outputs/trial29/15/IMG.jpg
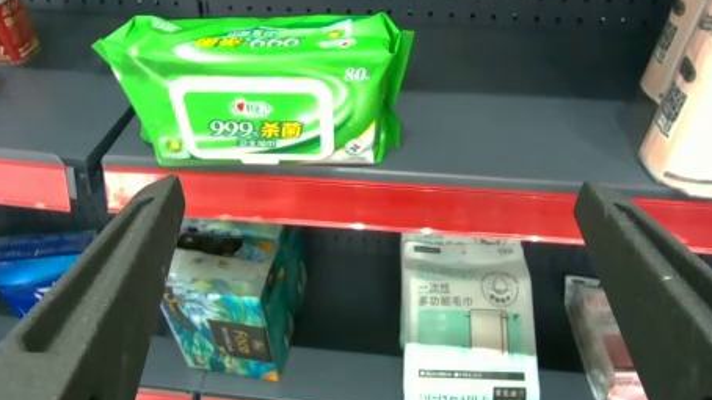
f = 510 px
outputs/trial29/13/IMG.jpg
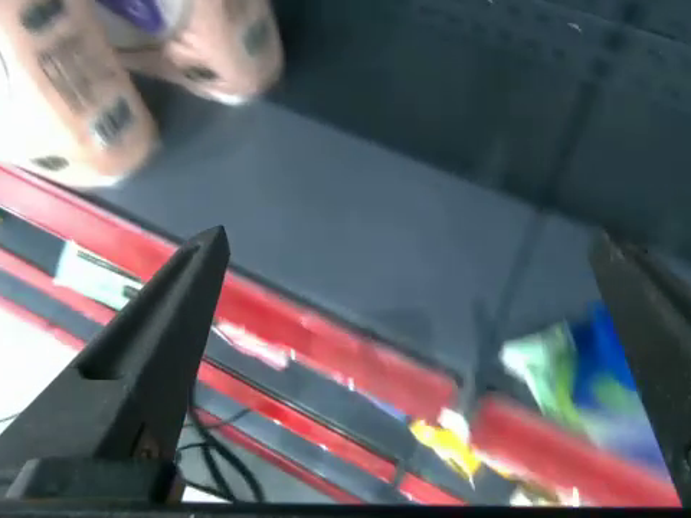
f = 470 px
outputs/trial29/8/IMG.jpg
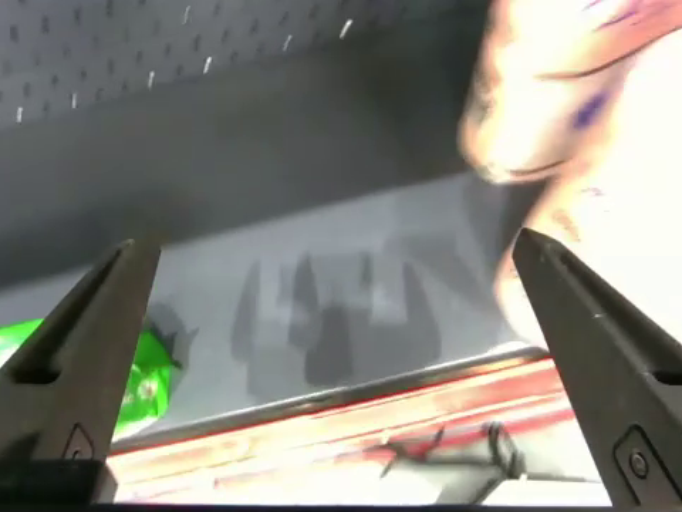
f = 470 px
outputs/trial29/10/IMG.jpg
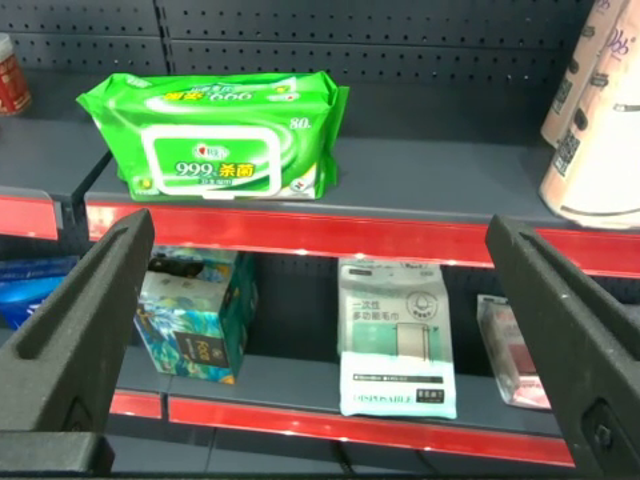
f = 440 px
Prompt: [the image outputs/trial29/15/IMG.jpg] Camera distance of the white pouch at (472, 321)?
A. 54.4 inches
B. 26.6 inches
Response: B

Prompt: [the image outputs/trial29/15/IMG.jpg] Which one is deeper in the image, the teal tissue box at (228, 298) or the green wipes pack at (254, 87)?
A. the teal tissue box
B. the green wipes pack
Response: A

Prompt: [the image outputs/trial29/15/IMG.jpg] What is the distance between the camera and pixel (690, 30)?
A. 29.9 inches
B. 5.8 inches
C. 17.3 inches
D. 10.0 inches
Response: C

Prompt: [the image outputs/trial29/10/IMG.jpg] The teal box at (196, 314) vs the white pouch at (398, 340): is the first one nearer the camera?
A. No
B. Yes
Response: B

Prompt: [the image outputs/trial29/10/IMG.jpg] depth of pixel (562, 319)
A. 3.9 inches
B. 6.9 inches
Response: A

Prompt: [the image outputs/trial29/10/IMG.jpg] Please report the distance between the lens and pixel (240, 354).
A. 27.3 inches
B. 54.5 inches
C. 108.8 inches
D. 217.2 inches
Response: A

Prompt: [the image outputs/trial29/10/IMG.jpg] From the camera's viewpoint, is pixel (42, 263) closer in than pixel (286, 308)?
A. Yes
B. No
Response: A

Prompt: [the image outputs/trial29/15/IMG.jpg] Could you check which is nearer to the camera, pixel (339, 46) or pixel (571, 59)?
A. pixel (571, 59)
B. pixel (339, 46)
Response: B

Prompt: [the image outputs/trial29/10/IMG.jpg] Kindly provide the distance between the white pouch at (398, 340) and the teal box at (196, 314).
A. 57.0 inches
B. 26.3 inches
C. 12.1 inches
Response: C

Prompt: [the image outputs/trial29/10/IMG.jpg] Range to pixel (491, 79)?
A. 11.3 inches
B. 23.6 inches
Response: B

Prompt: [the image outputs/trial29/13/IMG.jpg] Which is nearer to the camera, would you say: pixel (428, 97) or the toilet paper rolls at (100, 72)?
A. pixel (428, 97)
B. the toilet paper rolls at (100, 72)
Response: B

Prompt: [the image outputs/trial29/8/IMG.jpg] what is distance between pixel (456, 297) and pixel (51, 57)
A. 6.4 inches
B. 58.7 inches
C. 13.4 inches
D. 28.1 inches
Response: C

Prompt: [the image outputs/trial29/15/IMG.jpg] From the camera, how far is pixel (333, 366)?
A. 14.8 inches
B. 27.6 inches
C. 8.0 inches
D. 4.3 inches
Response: B

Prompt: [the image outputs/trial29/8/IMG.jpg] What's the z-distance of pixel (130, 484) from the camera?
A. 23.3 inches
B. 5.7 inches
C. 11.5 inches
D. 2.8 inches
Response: C

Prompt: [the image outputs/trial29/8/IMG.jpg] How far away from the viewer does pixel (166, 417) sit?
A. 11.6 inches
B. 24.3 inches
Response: A

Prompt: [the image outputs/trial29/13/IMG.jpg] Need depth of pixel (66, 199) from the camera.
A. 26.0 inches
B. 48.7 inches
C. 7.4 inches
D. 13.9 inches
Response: D

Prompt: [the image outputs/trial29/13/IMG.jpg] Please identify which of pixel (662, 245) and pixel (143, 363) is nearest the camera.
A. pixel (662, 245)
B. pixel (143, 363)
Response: B

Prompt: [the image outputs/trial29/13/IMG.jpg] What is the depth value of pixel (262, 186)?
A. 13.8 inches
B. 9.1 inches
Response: A

